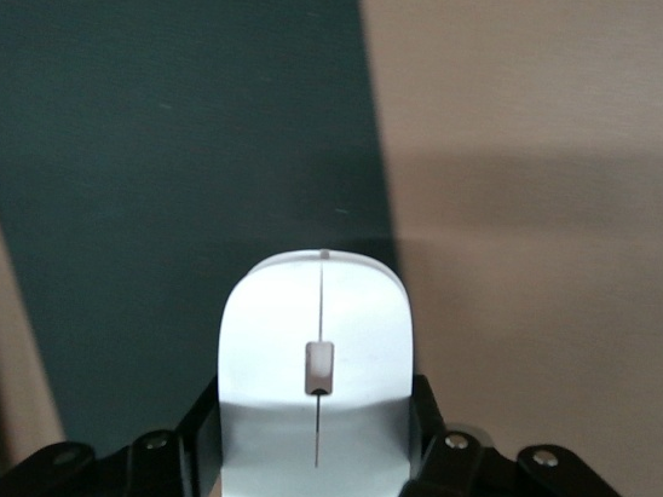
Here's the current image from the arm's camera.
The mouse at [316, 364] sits 140 millimetres from the camera.
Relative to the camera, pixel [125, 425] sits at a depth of 213 millimetres.
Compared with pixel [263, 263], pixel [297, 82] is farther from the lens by 33 millimetres.
